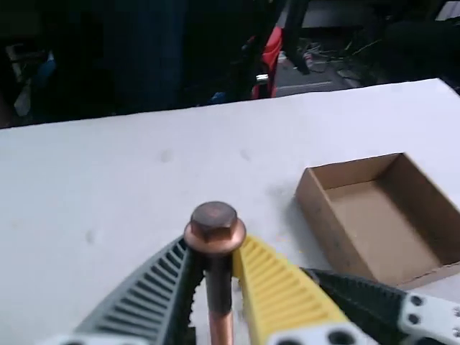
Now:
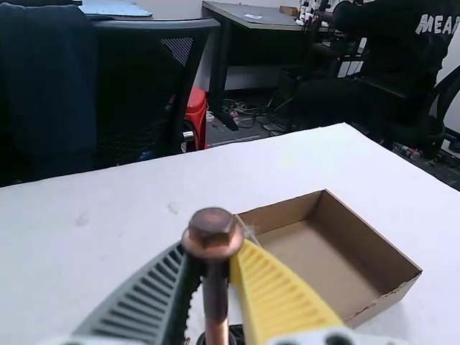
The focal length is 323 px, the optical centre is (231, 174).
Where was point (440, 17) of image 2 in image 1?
out of view
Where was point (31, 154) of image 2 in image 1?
[119, 88]
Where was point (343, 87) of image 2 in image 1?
[440, 33]
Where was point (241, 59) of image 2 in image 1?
out of view
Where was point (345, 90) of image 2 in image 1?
[441, 37]
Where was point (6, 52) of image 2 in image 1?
out of view
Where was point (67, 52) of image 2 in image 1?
out of view
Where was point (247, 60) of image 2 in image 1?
out of view
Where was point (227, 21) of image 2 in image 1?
out of view
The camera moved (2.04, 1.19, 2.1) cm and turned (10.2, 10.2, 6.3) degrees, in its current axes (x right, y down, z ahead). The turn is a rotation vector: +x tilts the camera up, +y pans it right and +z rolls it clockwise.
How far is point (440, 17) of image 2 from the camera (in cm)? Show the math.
In image 1: out of view, so can't triangulate
Estimated depth ≈ 155.7 cm
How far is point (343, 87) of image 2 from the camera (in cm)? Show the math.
In image 1: (440, 33)
Lens distortion: small
Without the rotation = (440, 33) rotated by (-10.2, -10.2, -6.3) degrees = (346, 90)
Shift in x = 346 − 343 = 3 px, too small to triangulate
Estimated depth ≈ 174.7 cm
